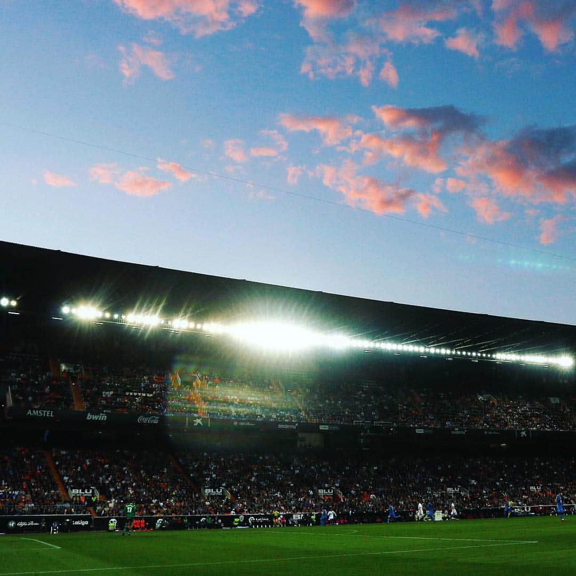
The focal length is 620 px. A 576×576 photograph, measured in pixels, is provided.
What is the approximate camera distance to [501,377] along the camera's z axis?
232 feet

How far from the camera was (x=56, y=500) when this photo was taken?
40.2m

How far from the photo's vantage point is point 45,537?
3228cm

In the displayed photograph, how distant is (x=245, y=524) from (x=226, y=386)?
1484 cm

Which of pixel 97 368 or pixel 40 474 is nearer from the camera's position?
pixel 40 474

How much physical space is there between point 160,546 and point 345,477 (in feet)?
104

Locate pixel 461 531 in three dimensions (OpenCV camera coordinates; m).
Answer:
(8.99, 12.61, 32.22)

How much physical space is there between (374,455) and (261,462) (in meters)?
12.1

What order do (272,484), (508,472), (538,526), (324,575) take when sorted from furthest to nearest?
(508,472), (272,484), (538,526), (324,575)

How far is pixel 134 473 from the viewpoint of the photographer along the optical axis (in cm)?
4681

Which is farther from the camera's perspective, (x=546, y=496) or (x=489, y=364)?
(x=489, y=364)

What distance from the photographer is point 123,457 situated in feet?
160

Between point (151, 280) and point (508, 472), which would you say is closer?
point (151, 280)

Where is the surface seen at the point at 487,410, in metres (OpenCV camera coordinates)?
(20.75, 12.80, 64.81)

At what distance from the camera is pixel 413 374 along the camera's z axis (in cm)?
6719

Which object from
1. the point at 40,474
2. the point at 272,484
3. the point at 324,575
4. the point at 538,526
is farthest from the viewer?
the point at 272,484

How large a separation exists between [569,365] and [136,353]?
46830 millimetres

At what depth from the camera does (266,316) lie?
173ft

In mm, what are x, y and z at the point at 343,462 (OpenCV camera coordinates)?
(5102, 15991, 56969)

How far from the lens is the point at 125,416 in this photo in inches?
1807

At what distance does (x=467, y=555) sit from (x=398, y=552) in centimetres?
262

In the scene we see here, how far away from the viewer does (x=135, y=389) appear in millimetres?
51594

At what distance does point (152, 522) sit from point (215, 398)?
14.2 meters
